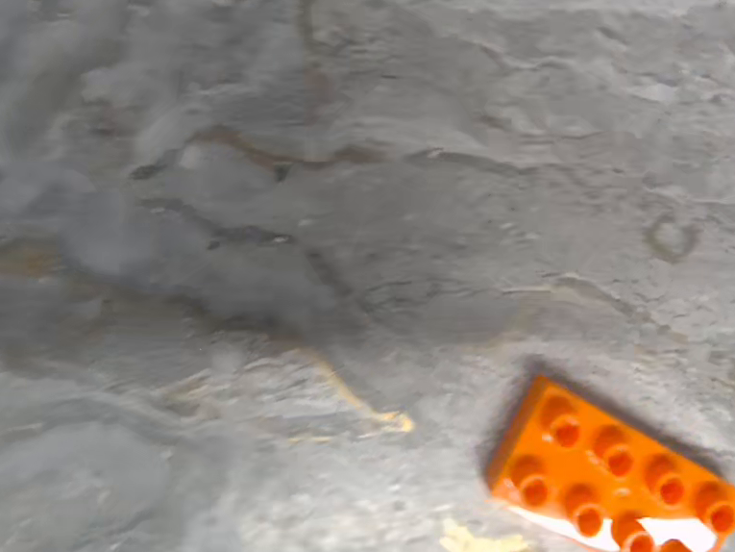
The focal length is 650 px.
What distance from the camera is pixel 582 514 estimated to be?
16.3 centimetres

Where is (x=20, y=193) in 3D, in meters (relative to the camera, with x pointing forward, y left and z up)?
(0.159, 0.081, 0.018)

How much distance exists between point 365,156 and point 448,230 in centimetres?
2.7

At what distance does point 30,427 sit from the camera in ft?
0.543

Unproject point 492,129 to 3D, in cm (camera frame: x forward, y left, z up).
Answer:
(16.0, -3.2, 3.5)

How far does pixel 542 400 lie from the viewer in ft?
0.531

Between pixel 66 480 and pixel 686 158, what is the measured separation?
176 mm

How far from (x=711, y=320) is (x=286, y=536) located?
0.414 ft

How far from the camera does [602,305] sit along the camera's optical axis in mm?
167

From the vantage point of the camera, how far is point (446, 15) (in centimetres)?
15.7

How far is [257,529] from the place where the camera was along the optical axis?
171 millimetres

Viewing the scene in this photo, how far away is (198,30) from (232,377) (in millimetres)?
79

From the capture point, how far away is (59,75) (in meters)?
0.156

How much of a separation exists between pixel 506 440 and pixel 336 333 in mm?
52

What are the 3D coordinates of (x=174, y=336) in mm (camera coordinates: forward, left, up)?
(164, 47, -14)

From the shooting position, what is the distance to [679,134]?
0.162 metres

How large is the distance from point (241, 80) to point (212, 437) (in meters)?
0.084

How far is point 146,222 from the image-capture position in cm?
16.1
